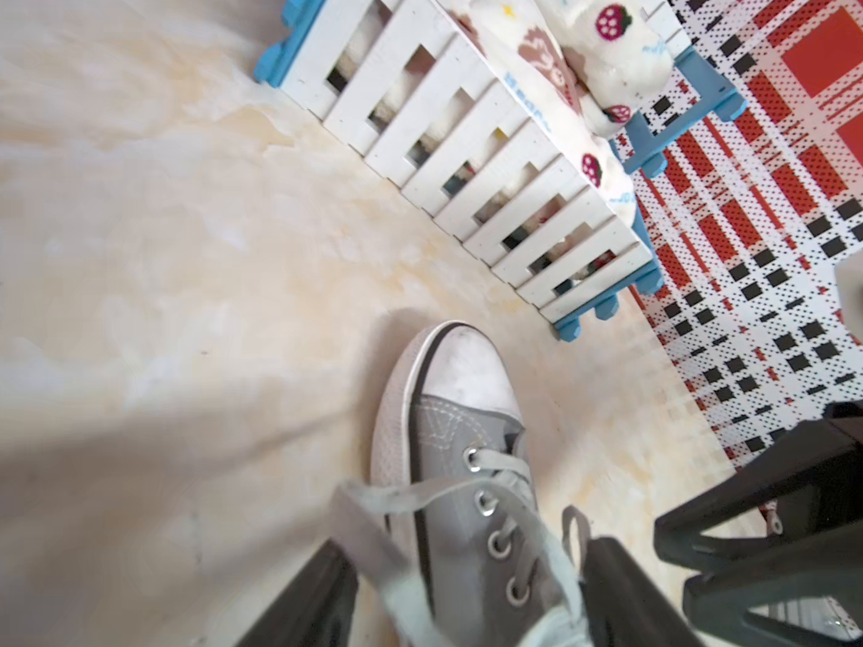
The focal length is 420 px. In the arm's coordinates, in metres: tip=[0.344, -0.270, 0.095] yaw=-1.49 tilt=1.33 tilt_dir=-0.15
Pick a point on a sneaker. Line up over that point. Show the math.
Sneaker: pixel (441, 532)
Where the gripper would land: (300, 627)
Gap right in the image ≈ 0.027 m
Gap up in the image ≈ 0.025 m
Image right, in the arm's axes = (cos(yaw), sin(yaw)) = (cos(-1.49), sin(-1.49)) = (0.081, -0.997)
Image up, in the arm's axes = (-sin(yaw), cos(yaw)) = (0.997, 0.081)
Move = gap right · image right + gap up · image up = 0.027 · (0.081, -0.997) + 0.025 · (0.997, 0.081) = (0.027, -0.025) m
Goal = tip + move = (0.344, -0.270) + (0.027, -0.025) = (0.371, -0.295) m
Distance to move = √(0.027² + (-0.025)²) = 0.037 m
Lined up to begin with (within 0.02 m)? 0.037 ≥ 0.02, so no
